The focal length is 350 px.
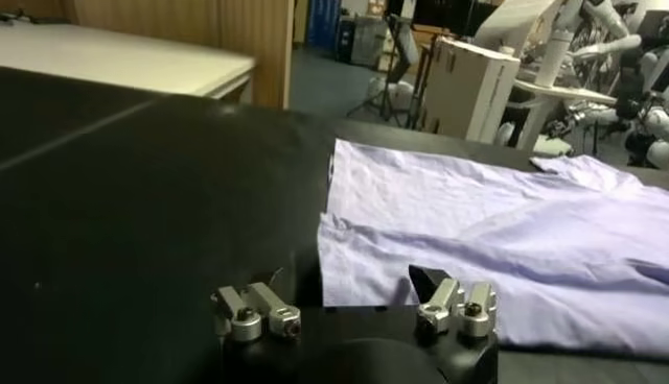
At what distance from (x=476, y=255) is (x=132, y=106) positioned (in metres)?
0.529

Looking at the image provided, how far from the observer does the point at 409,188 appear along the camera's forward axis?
411 millimetres

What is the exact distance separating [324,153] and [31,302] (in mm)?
340

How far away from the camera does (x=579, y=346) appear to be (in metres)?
0.235

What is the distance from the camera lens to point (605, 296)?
27.3 cm

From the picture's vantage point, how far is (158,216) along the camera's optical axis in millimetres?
303

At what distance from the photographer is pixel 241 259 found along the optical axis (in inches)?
10.70

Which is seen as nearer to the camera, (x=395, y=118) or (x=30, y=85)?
(x=30, y=85)

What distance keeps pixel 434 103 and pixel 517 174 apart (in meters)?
1.351

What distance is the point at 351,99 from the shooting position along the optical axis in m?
4.003

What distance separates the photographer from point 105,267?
0.794 feet

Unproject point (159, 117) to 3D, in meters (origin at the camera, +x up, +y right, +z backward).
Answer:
(0.113, -0.262, -0.509)

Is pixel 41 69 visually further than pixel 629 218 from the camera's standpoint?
Yes

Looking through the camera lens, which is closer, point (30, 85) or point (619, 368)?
point (619, 368)

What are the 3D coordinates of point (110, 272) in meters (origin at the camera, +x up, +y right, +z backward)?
(-0.056, -0.158, -0.239)

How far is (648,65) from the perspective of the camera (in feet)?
5.858

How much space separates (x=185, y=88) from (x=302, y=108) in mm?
2843

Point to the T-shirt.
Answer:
(491,225)
